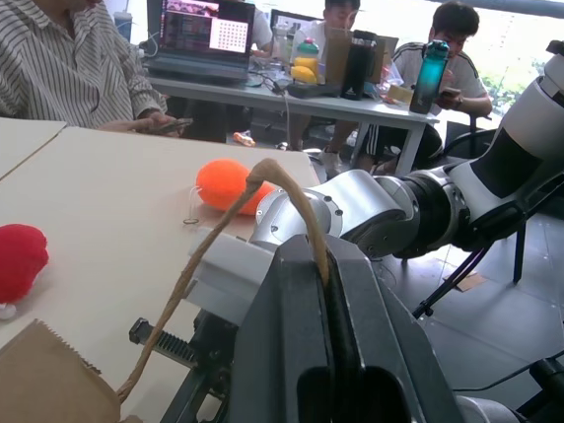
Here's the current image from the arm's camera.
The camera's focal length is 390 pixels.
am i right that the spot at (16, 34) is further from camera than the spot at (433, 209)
yes
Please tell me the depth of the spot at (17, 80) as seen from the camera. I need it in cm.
82.3
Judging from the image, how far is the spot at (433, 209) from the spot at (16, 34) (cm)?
91.8
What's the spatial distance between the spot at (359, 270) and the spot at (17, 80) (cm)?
99.8
